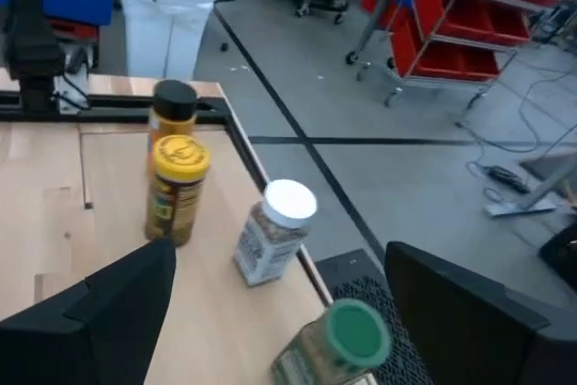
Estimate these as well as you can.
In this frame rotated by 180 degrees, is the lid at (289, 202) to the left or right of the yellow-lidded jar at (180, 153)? left
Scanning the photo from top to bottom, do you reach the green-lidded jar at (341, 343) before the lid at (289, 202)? no
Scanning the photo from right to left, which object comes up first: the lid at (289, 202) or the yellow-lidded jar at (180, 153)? the lid
